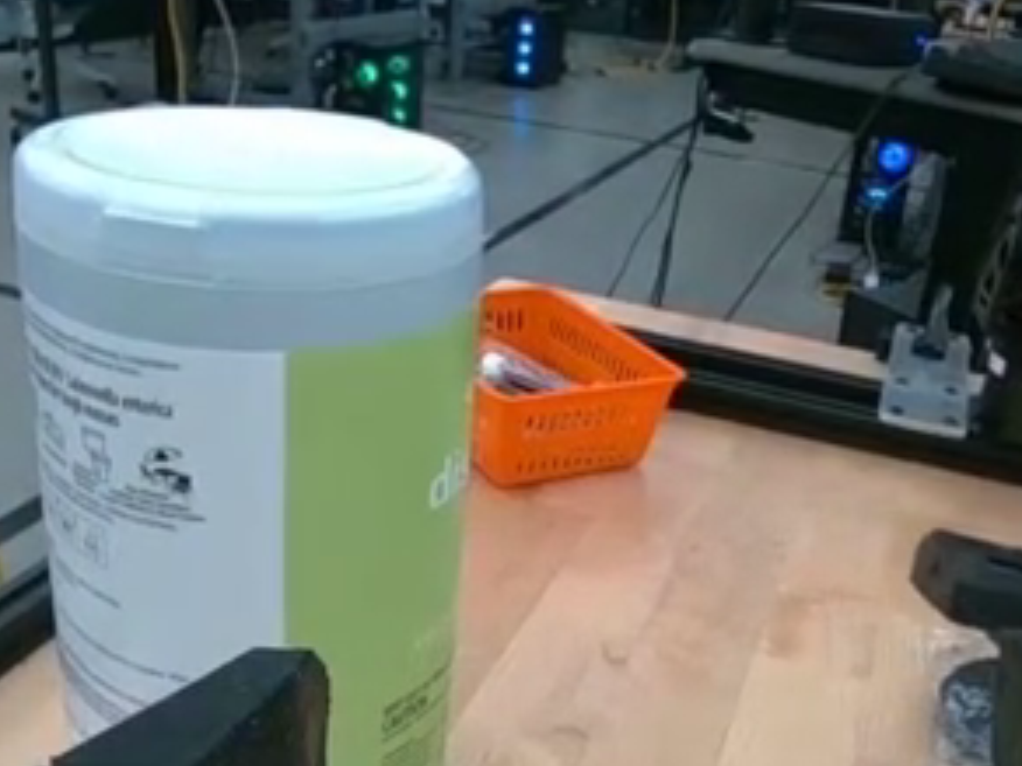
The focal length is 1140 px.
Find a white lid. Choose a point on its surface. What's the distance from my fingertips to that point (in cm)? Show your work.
Where the fingertips would meet: at (657, 667), depth ~ 11.0 cm
White lid: at (243, 197), depth ~ 22.8 cm
Ahead = object depth - fingertip depth = 22.8 - 11.0 = 11.8 cm
Right of the fingertips ~ -7.2 cm
Down from the fingertips ~ -7.4 cm
Total distance = sqrt(ahead**2 + right**2 + down**2) = sqrt(11.8**2 + (-7.2)**2 + (-7.4)**2) = 15.7 cm
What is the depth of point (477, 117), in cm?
523.8
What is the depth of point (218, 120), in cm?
28.1
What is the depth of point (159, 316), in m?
0.229
